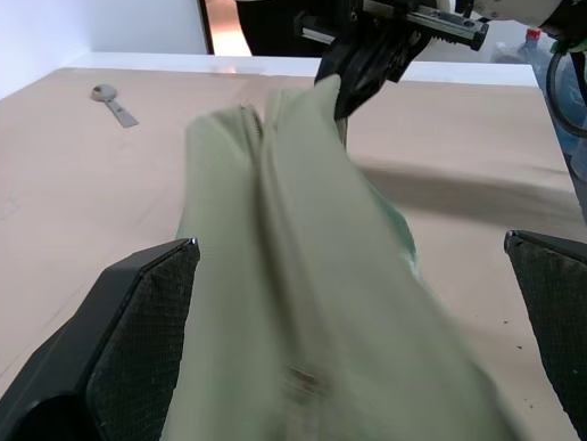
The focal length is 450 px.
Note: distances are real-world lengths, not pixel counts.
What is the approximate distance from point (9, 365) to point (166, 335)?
0.282 meters

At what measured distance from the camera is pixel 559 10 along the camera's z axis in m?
0.285

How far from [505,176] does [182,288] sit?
0.402 metres

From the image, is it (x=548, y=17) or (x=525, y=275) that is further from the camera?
(x=548, y=17)

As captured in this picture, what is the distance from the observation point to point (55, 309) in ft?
1.106

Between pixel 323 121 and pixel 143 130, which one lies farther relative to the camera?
pixel 143 130

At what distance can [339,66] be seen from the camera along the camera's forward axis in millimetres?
274

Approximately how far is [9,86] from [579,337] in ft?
2.726

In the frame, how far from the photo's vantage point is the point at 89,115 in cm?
61.3

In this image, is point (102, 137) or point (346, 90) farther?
point (102, 137)

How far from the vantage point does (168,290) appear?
0.283ft

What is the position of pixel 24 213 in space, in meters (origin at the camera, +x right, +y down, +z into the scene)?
(-0.259, -0.007, 0.440)

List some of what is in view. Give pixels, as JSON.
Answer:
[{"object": "top ridge", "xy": [325, 272]}]

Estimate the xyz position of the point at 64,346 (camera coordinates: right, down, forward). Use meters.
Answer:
(-0.032, 0.018, 0.064)

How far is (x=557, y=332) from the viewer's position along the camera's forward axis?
8.1 cm

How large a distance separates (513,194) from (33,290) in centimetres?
41.4

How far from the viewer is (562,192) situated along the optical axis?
39.4cm

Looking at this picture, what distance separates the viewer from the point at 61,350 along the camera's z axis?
0.207 ft
